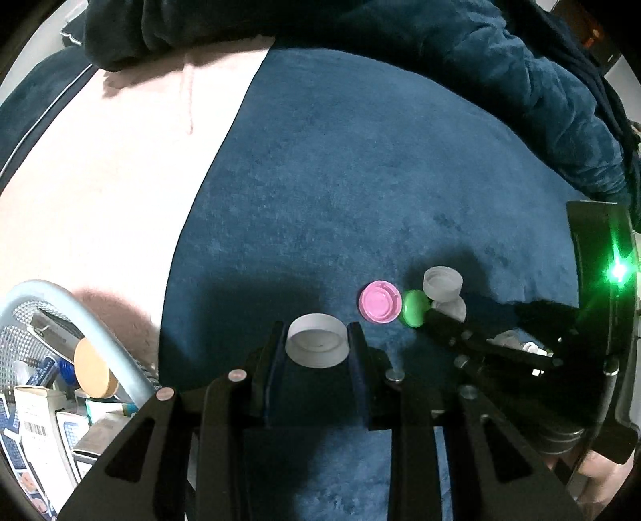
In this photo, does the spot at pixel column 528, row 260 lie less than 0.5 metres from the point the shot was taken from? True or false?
true
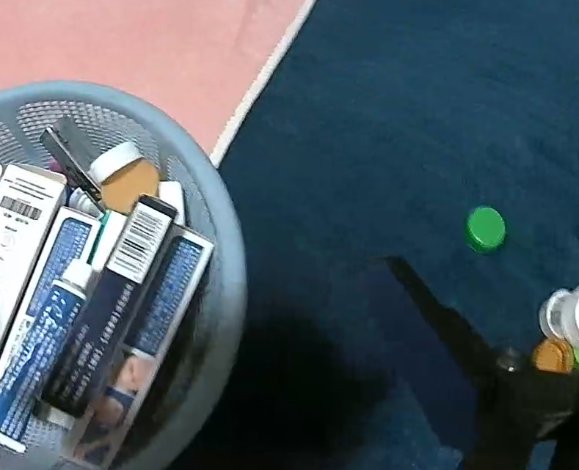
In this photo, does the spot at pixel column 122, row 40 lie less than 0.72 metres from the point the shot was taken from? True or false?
true
